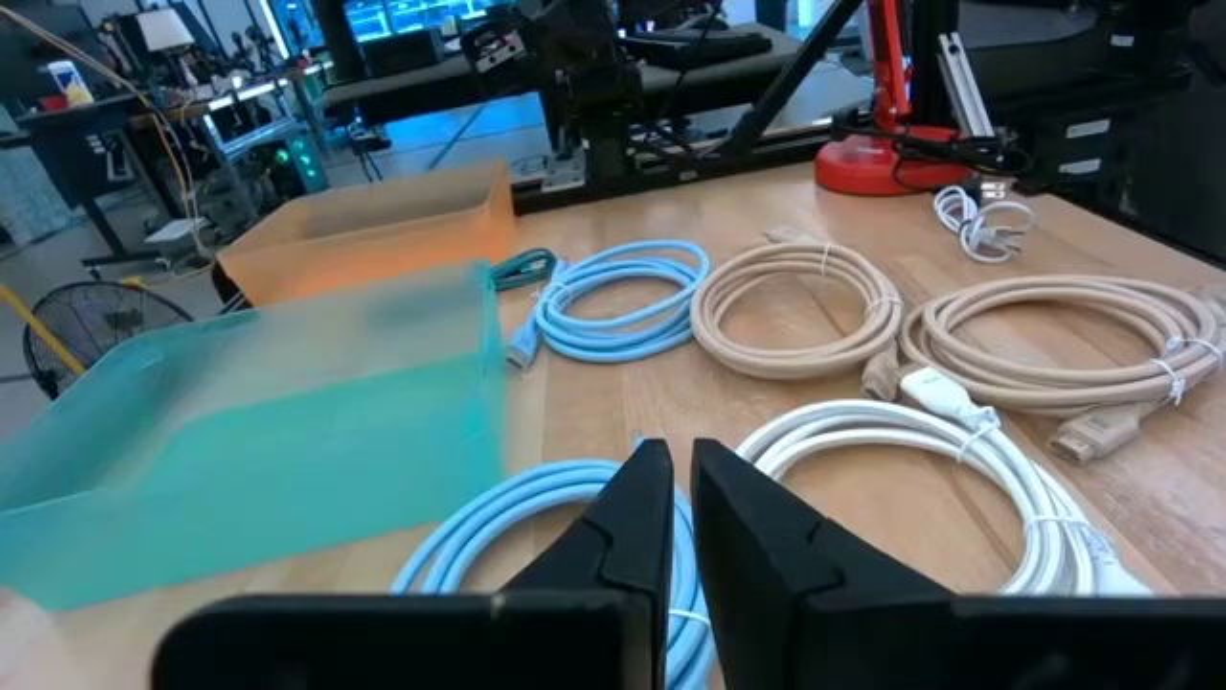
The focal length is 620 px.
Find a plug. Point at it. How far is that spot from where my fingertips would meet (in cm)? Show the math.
Where the fingertips would meet: at (675, 460), depth ≈ 11.0 cm
Plug: at (1104, 428), depth ≈ 27.2 cm
Forward = object depth − fingertip depth = 27.2 − 11.0 = 16.2 cm
Right of the fingertips ≈ 20.6 cm
Down from the fingertips ≈ 1.5 cm
Total distance = √(forward² + right² + down²) = √(16.2² + 20.6² + 1.5²) = 26.2 cm
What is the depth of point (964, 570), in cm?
23.3
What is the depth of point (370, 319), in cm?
46.0
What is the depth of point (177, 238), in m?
3.34
